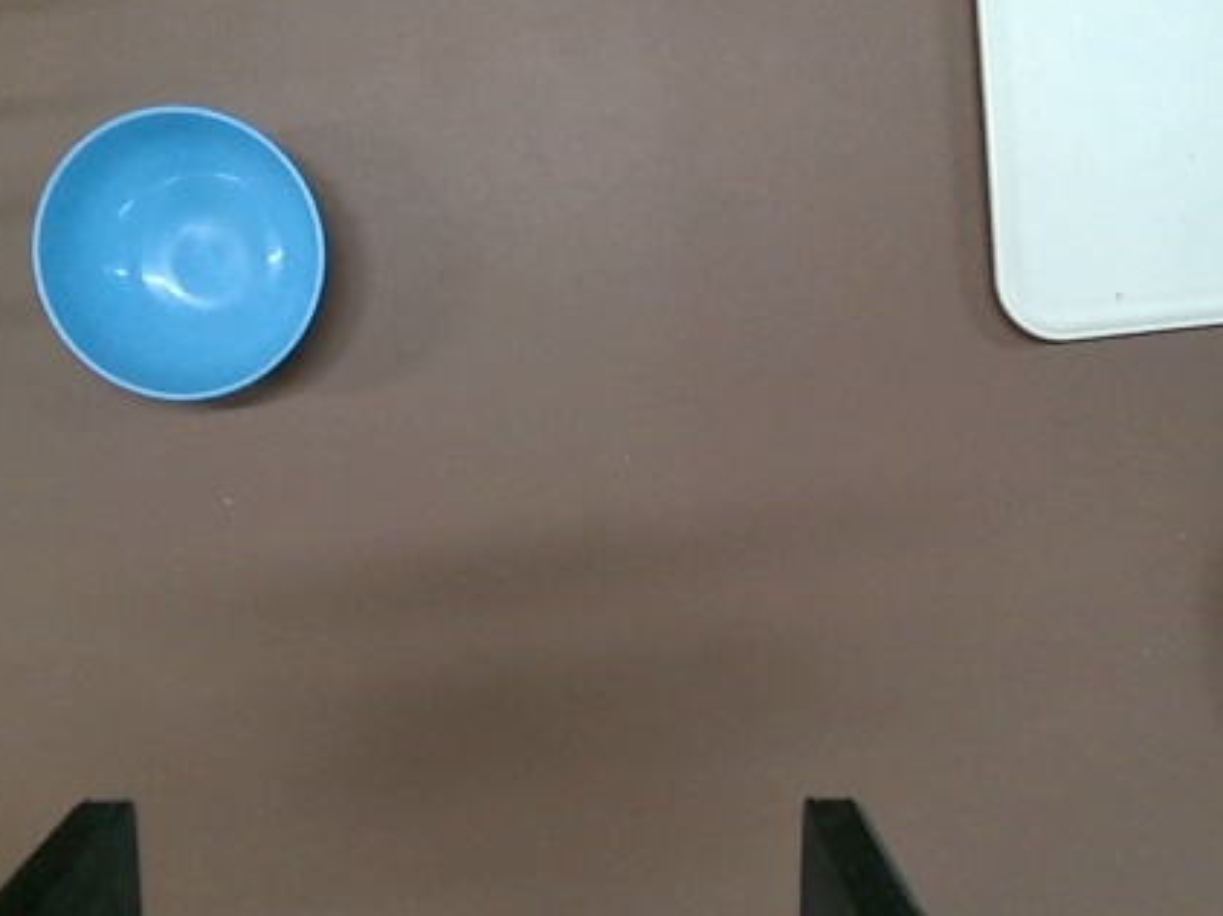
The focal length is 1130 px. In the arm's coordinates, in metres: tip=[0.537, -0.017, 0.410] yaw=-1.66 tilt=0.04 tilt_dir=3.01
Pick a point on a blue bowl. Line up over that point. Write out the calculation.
Blue bowl: at (178, 233)
Where the gripper would land: (527, 419)
Gap right in the picture ≈ -0.169 m
Gap up in the picture ≈ 0.098 m
Picture right, in the arm's axes = (cos(yaw), sin(yaw)) = (cos(-1.66), sin(-1.66)) = (-0.089, -0.996)
Picture up, in the arm's axes = (-sin(yaw), cos(yaw)) = (0.996, -0.089)
Move = gap right × picture right + gap up × picture up = -0.169 × (-0.089, -0.996) + 0.098 × (0.996, -0.089) = (0.113, 0.160) m
New position = tip + move = (0.537, -0.017) + (0.113, 0.160) = (0.650, 0.143) m
Length of the move = √(0.113² + 0.160²) = 0.196 m
Lined up before the move (within 0.02 m)? 0.196 ≥ 0.02, so no
